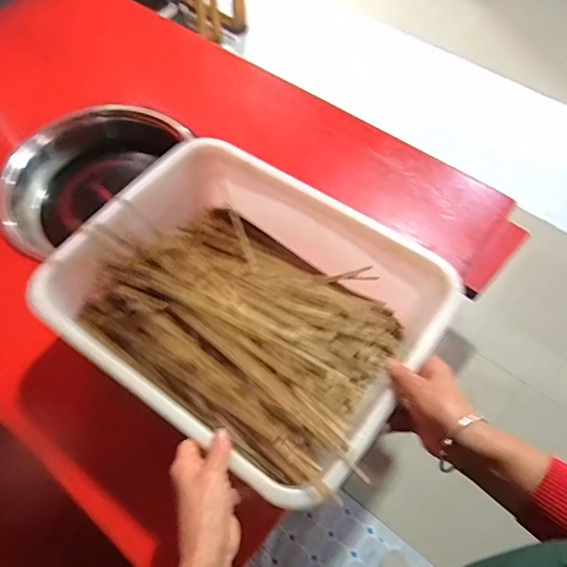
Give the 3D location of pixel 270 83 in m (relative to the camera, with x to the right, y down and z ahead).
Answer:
(-0.027, -0.389, 0.942)

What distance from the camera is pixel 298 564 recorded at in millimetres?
1139

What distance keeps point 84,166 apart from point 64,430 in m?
0.49

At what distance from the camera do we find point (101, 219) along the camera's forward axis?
2.019ft

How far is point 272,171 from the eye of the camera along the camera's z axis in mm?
656

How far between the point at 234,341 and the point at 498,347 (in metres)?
1.13

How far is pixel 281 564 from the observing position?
1.14 meters

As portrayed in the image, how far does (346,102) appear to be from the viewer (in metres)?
2.48

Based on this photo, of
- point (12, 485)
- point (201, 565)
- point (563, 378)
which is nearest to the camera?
point (201, 565)

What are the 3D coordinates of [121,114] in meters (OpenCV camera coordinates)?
(-0.290, -0.299, 0.838)

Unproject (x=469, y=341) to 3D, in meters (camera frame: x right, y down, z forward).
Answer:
(0.559, 0.179, 1.433)

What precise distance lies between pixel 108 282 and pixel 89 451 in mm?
236

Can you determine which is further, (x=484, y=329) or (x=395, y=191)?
(x=484, y=329)

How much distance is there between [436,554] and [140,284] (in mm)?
1003

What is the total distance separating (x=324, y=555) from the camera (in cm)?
115.1

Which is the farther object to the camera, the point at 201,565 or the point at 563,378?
the point at 563,378

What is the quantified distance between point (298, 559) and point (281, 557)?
0.04 metres

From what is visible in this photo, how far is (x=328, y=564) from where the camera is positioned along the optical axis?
3.747ft

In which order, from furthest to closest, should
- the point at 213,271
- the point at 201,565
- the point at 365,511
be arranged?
the point at 365,511, the point at 213,271, the point at 201,565

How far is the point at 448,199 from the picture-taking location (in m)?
0.81

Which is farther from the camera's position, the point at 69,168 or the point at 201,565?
the point at 69,168

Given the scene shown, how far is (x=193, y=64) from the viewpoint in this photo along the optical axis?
1.00 meters

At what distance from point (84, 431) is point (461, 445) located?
48.6 centimetres
